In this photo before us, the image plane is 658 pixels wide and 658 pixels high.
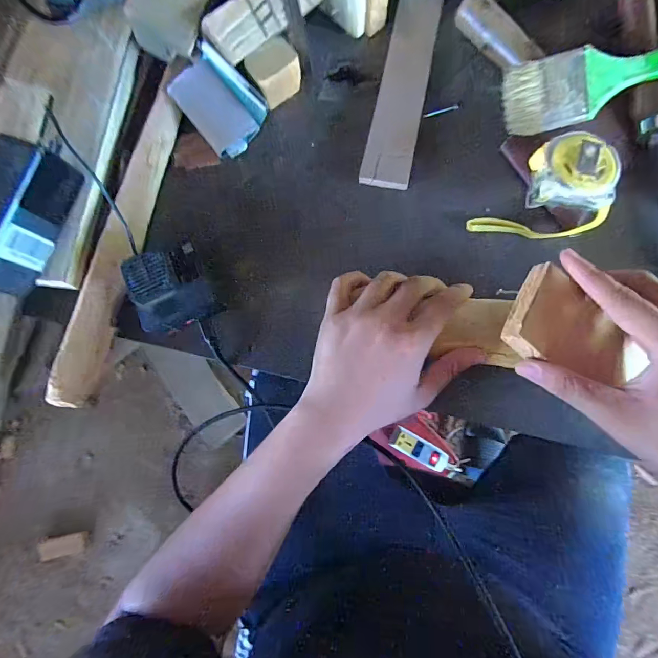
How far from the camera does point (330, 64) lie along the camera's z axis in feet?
1.337

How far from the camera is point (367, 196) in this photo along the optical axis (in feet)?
1.210

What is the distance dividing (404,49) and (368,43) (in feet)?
0.146

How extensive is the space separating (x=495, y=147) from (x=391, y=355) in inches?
10.01

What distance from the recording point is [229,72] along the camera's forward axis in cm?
37.4

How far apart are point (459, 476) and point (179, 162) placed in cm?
81.7

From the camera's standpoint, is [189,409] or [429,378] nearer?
[429,378]

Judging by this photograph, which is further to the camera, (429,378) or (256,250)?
(256,250)

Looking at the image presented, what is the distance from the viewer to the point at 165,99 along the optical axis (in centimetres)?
39.4

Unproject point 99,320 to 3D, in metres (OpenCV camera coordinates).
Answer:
(-0.219, -0.008, 0.359)

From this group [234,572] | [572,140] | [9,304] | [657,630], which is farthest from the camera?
[657,630]

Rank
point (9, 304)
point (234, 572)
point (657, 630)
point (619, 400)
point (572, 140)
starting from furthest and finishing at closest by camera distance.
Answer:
point (657, 630), point (9, 304), point (572, 140), point (234, 572), point (619, 400)

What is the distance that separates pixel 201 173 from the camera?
1.290ft

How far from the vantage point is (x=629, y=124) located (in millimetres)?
349

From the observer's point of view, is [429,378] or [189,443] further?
[189,443]

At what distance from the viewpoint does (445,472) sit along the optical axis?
33.48 inches

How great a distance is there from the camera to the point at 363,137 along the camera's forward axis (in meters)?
0.379

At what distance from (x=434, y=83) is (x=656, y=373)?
1.103ft

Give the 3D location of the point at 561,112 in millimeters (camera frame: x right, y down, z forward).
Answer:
(215, -200, 348)

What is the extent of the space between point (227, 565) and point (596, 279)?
33.6 centimetres

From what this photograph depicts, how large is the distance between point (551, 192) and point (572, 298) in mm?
110

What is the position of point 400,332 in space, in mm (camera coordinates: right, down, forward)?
(53, 3, 276)

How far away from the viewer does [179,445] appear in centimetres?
39.4
